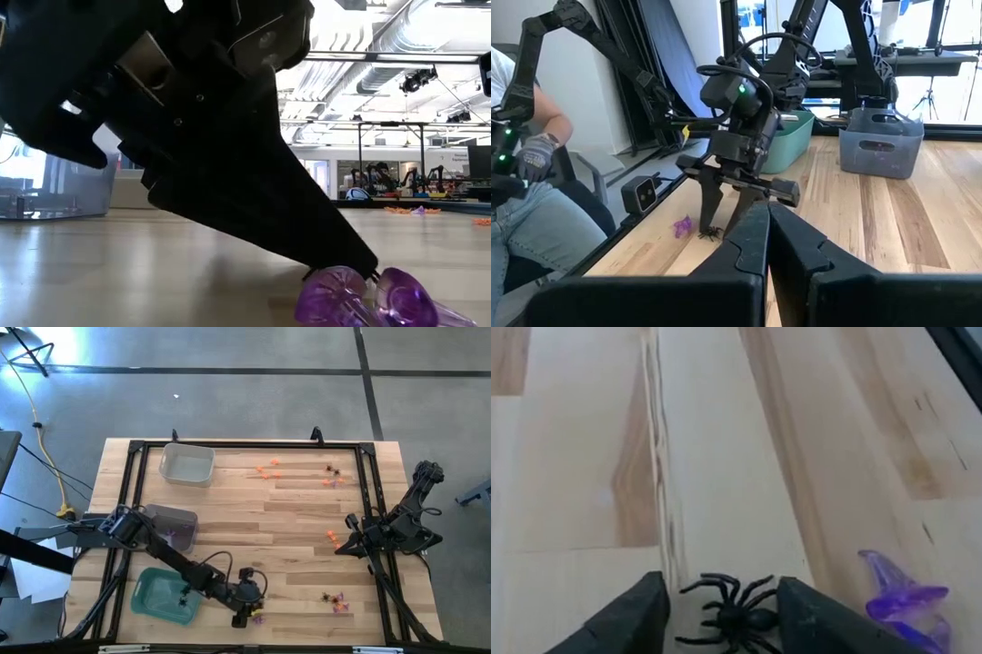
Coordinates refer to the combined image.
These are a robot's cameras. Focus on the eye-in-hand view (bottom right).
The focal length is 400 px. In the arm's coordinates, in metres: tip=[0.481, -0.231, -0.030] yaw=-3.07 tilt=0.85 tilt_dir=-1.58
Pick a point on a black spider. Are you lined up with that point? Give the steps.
Black spider: at (731, 623)
Where the gripper would land if lowered vertically: (721, 605)
Offset right in the picture ≈ 0.003 m
Offset up in the picture ≈ -0.005 m
Picture right, in the arm's axes = (cos(yaw), sin(yaw)) = (cos(-3.07), sin(-3.07)) = (-0.997, -0.072)
Picture up, in the arm's axes = (-sin(yaw), cos(yaw)) = (0.072, -0.997)
Move = offset right × picture right + offset up × picture up = 0.003 × (-0.997, -0.072) + (-0.005) × (0.072, -0.997) = (-0.003, 0.005) m
Goal = tip + move = (0.481, -0.231) + (-0.003, 0.005) = (0.478, -0.226) m
Distance to move = √((-0.003)² + 0.005²) = 0.006 m
Lined up (within 0.02 m)? 0.006 < 0.02, so yes
